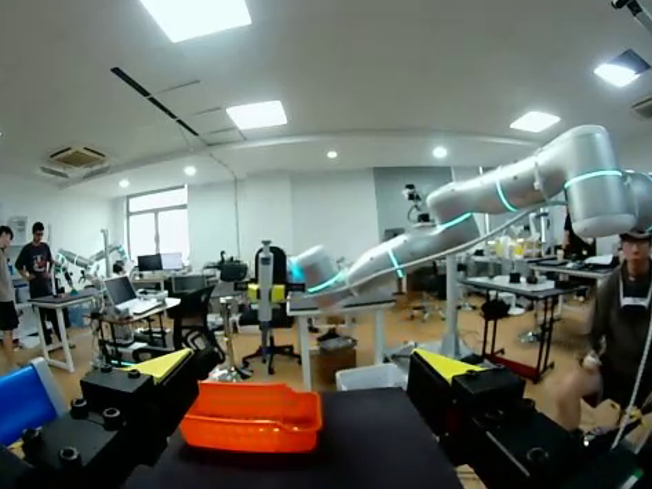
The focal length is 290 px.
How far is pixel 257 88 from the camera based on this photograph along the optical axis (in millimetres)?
2461

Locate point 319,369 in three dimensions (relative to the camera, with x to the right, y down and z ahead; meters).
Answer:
(-0.043, 1.043, 2.281)

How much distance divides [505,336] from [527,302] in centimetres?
133.4

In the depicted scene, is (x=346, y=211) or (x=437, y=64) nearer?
(x=437, y=64)

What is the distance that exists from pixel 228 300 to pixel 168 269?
3692 millimetres

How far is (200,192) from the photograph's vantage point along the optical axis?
5225mm

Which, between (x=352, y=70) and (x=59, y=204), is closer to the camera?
(x=352, y=70)

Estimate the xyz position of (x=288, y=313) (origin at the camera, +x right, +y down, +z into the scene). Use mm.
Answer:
(-228, 430, 1779)

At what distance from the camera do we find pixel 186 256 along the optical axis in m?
5.223

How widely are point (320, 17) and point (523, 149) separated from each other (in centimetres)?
449.9

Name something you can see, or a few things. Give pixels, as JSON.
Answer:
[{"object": "orange bin", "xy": [252, 415]}]

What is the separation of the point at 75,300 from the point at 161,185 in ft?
10.981

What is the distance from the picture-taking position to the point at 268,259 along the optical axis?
512 millimetres

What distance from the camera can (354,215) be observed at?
5.422 metres

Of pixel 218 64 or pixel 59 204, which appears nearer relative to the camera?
pixel 218 64

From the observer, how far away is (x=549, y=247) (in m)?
3.959

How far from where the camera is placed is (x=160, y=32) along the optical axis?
1.339 meters

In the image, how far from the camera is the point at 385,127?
12.390 feet
